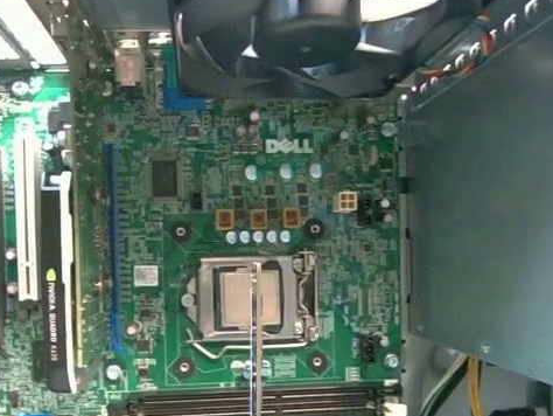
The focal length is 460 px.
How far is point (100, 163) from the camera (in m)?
0.222
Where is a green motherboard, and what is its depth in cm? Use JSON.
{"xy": [190, 189], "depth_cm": 25.5}
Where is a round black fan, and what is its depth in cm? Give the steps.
Pixel: (250, 40)
Edge pixels: (175, 41), (446, 41)
Size in pixels = 446 - 175 = 271 px
Physical size ≈ 9.3 cm
Distance = focal length * physical size / size in pixels = 460 * 9.3 / 271 = 15.8 cm
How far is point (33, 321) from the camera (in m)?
0.251
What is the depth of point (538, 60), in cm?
16.5
